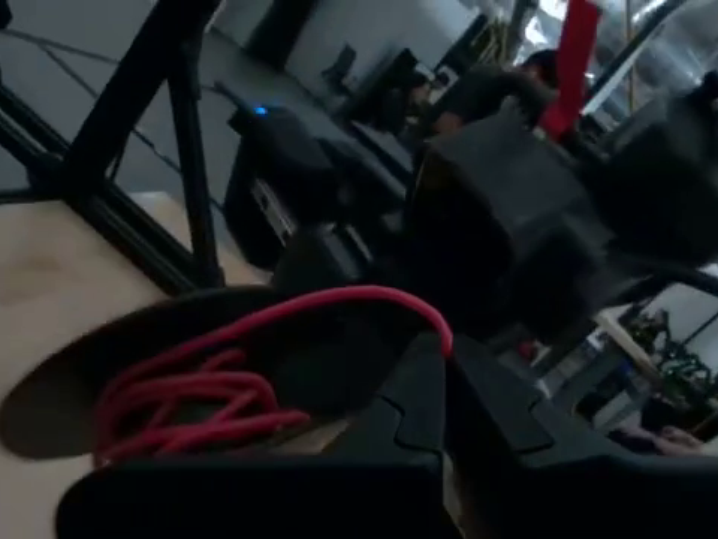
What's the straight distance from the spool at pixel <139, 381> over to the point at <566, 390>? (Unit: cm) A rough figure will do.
258 cm
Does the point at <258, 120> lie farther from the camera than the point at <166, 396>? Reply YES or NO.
YES
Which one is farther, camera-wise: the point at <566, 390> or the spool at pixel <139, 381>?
the point at <566, 390>
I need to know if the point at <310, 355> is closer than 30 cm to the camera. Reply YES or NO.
YES
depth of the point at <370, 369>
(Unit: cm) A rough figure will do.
14 cm
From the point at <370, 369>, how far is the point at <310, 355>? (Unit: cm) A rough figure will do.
2 cm
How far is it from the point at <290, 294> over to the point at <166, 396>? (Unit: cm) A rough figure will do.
5 cm
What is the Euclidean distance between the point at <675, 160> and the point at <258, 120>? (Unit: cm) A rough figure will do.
15 cm
